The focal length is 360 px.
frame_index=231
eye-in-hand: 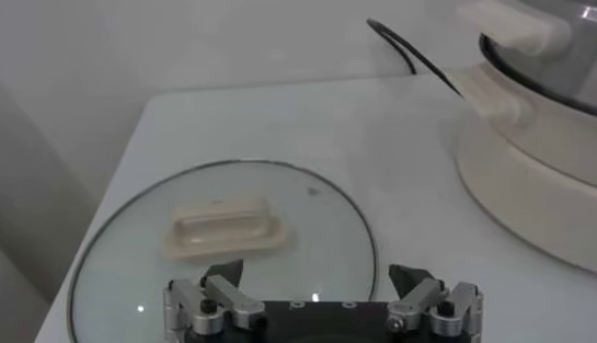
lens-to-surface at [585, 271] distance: 324 mm
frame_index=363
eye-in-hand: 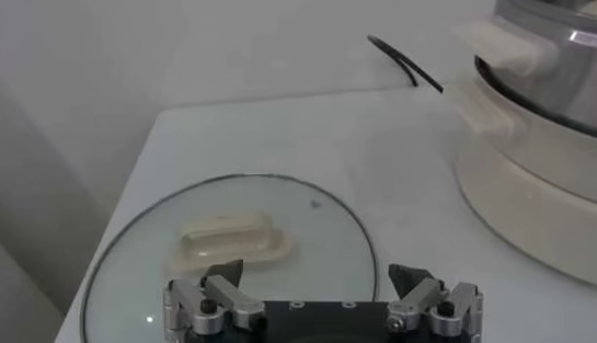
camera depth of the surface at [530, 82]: 289 mm
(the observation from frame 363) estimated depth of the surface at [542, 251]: 337 mm
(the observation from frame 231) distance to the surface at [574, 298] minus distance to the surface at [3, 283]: -280 mm
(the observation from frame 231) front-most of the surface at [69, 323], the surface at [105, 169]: The surface at [69, 323]
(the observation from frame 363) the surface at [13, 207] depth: 697 mm
